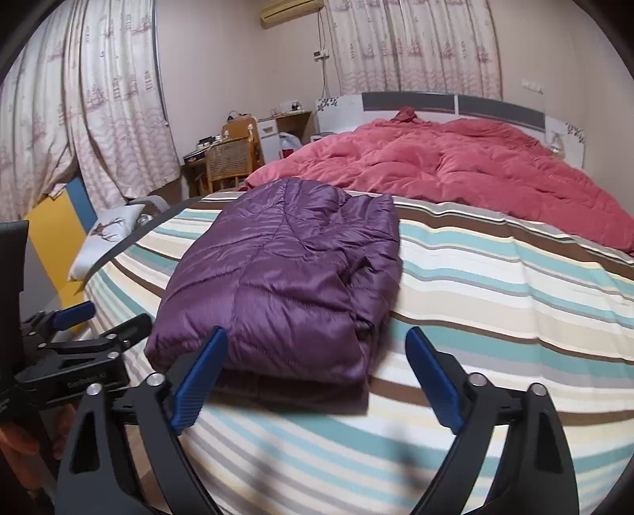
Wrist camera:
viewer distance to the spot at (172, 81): 1.32 meters
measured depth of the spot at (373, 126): 1.51 meters
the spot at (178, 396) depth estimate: 0.06 meters
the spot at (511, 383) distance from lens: 0.15 meters
